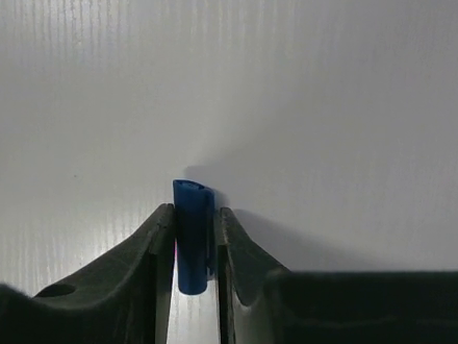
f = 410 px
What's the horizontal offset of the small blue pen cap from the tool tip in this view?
0.003 metres left
